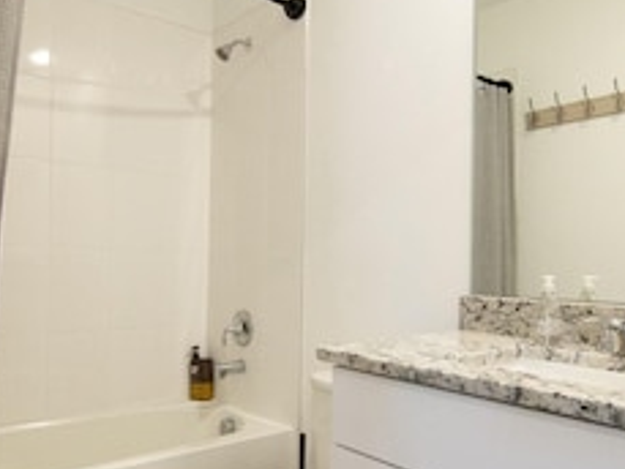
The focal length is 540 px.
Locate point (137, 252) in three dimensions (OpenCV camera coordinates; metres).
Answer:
(-0.76, 0.10, 2.34)

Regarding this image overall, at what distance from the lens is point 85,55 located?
2.24 meters

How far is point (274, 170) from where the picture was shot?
7.15 feet

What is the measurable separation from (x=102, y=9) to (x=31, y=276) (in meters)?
1.12

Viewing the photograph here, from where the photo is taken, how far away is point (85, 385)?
2159mm

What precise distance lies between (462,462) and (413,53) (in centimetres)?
123

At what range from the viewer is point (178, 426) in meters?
2.31

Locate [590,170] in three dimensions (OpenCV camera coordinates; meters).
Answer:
(0.71, -0.15, 1.39)

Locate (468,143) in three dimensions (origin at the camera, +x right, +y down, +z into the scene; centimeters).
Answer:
(44, -24, 156)

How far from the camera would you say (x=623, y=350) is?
45.5 inches

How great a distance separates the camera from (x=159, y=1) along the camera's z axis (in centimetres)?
243

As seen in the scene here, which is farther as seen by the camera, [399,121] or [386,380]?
[399,121]

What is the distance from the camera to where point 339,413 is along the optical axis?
116cm

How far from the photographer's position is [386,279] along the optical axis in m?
1.73

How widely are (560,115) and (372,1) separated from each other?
2.48 feet

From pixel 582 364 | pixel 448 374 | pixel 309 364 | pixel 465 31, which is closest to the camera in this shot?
pixel 448 374

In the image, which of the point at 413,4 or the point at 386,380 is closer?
the point at 386,380

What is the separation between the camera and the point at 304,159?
2037 millimetres

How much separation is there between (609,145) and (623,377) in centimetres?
60

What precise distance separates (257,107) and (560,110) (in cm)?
123

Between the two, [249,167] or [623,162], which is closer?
[623,162]

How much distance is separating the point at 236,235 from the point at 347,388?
1.32 meters

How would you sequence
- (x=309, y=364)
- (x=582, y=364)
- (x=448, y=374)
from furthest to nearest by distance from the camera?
(x=309, y=364) > (x=582, y=364) > (x=448, y=374)
